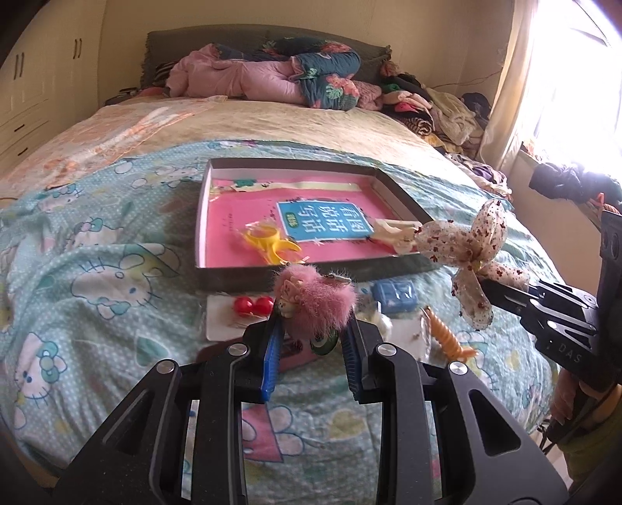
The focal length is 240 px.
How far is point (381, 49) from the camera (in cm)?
152.1
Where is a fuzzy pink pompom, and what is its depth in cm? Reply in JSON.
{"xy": [325, 302], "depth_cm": 9.1}
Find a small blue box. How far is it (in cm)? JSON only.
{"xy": [396, 297], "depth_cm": 21.0}
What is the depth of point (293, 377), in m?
0.162
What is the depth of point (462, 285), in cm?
14.4
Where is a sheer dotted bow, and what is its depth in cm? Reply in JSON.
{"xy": [448, 242], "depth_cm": 15.1}
